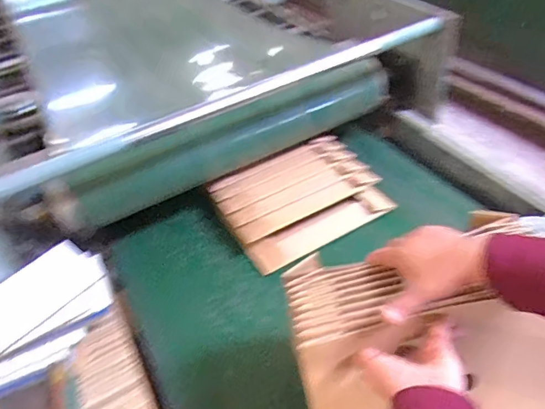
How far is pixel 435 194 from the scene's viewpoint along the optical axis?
0.952 m

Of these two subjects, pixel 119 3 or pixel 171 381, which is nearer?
pixel 171 381

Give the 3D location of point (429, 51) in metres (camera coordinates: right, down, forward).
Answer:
(0.367, -0.359, 1.027)

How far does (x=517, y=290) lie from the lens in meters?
0.425

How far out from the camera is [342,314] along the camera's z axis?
0.495 metres

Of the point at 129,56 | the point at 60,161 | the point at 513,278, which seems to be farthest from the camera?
the point at 129,56

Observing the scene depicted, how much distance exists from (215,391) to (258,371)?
0.245 feet

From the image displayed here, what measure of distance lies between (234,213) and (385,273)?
18.03 inches

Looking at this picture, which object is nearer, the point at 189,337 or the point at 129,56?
the point at 189,337

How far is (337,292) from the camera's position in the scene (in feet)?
1.678

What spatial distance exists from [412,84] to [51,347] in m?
0.999

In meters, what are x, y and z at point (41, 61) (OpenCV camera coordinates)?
(-1.010, -0.625, 1.917)

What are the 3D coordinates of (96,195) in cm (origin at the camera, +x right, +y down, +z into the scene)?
(-34.2, -1.7, 85.1)

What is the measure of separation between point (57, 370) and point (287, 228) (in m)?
0.472

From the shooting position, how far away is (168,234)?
93.7cm

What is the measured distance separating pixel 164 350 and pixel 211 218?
287 mm

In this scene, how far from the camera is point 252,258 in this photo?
0.872 m

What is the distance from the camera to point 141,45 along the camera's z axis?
153.0 centimetres

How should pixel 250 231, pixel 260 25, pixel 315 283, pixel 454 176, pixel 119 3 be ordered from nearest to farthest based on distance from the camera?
pixel 315 283, pixel 250 231, pixel 454 176, pixel 260 25, pixel 119 3

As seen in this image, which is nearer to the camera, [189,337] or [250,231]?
[189,337]

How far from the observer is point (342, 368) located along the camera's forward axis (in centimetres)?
50.3

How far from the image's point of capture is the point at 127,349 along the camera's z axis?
69.7cm

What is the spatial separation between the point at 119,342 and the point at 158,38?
1.127 meters
